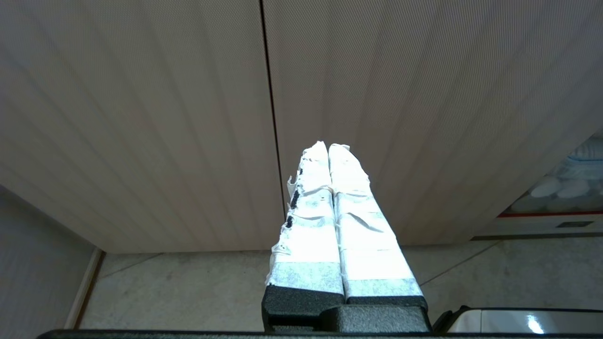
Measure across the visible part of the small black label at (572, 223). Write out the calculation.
Actual size: about 6.7 cm
Edge pixels: (559, 224), (590, 223)
Size in the image = sqrt((590 - 559)^2 + (224 - 223)^2) = 31 px
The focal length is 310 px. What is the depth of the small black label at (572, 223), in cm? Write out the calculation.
Distance from the camera = focal length * actual size / size in the image = 310 * 6.7 / 31 = 67.0 cm
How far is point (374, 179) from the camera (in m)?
0.460
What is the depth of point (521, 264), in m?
0.714
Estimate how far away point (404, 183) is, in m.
0.471
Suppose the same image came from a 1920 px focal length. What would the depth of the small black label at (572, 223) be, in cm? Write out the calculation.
Distance from the camera = focal length * actual size / size in the image = 1920 * 6.7 / 31 = 415.0 cm
